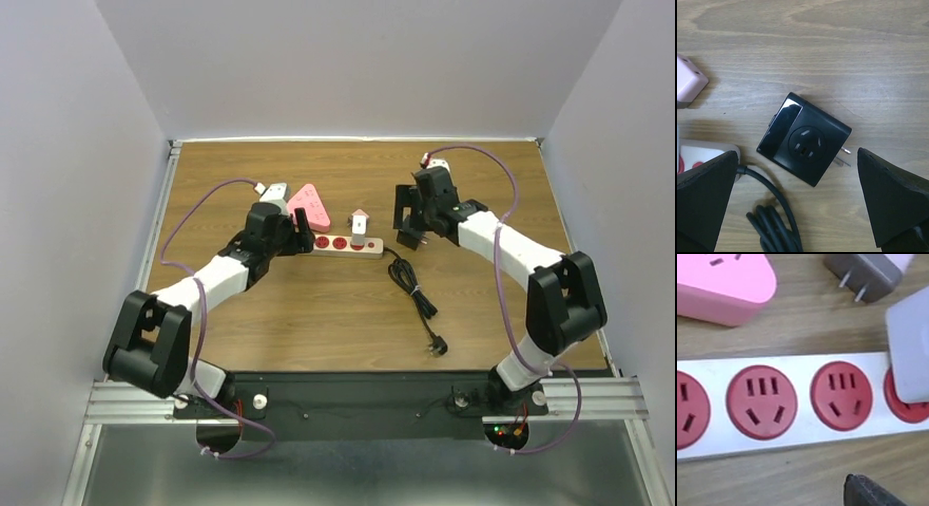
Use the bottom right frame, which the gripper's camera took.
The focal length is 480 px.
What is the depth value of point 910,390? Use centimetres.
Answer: It's about 25.3 centimetres away.
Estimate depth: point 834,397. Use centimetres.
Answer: Depth: 24.8 centimetres.
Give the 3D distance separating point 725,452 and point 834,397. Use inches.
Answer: Around 2.5 inches.
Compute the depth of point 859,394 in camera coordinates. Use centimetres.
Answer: Estimated at 25.6 centimetres.
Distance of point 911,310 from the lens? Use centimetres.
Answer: 24.9 centimetres.
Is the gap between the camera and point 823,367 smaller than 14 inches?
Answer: yes
